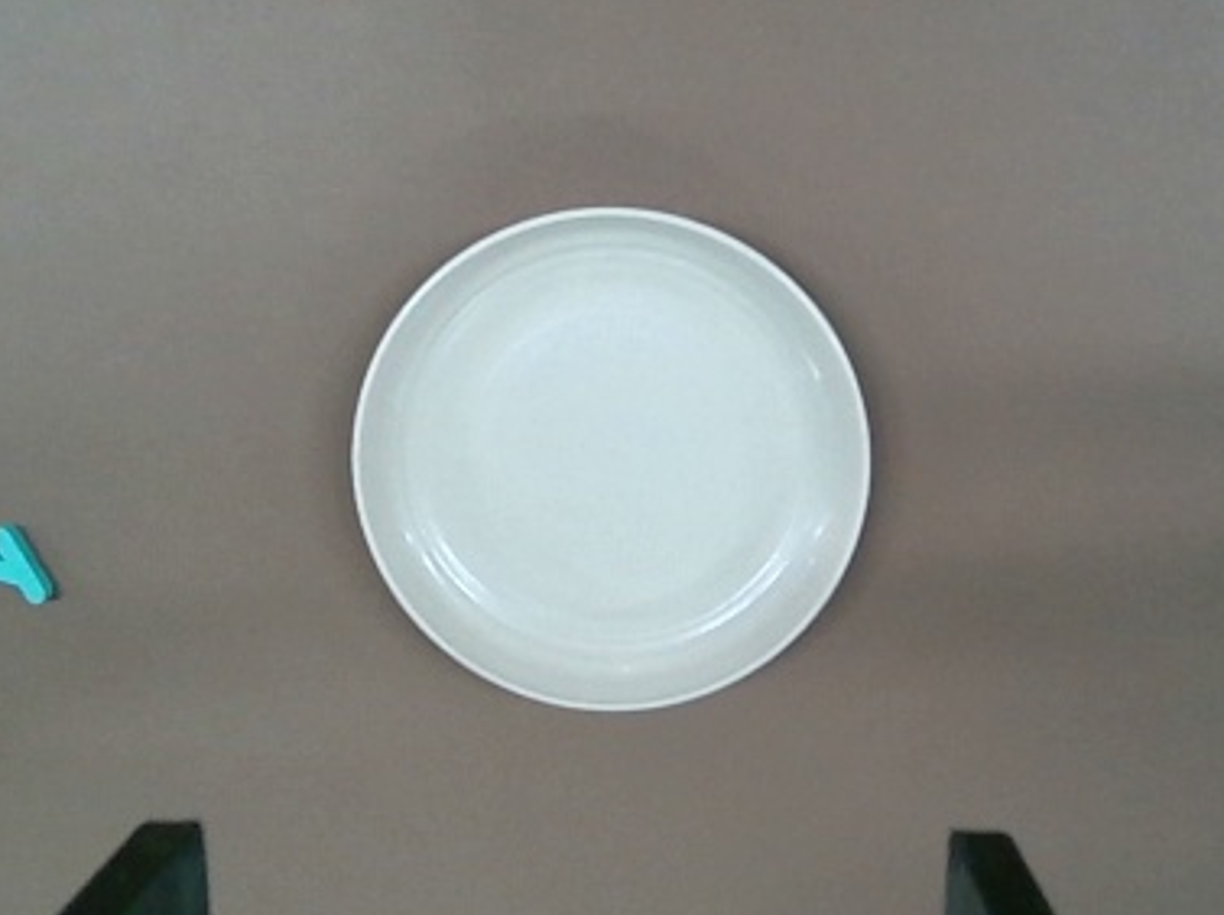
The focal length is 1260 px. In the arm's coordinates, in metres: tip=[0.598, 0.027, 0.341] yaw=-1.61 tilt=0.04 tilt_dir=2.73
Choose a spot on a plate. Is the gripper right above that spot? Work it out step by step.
Plate: pixel (615, 442)
Where the gripper would land: (647, 420)
Gap right in the picture ≈ -0.014 m
Gap up in the picture ≈ -0.010 m
Picture right, in the arm's axes = (cos(yaw), sin(yaw)) = (cos(-1.61), sin(-1.61)) = (-0.039, -0.999)
Picture up, in the arm's axes = (-sin(yaw), cos(yaw)) = (0.999, -0.039)
Move = gap right × picture right + gap up × picture up = -0.014 × (-0.039, -0.999) + (-0.010) × (0.999, -0.039) = (-0.009, 0.014) m
Goal = tip + move = (0.598, 0.027) + (-0.009, 0.014) = (0.589, 0.041) m
Length of the move = √((-0.009)² + 0.014²) = 0.017 m
Lined up (within 0.02 m)? 0.017 < 0.02, so yes
